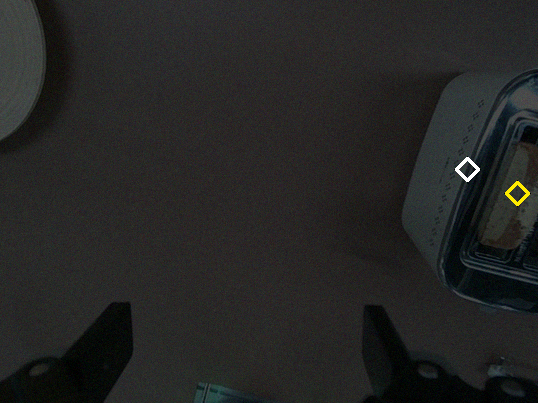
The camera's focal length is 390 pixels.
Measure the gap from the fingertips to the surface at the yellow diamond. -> 29.7 centimetres
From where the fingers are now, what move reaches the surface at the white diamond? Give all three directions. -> Right by 20.3 centimetres, up by 3.4 centimetres, forward by 22.9 centimetres
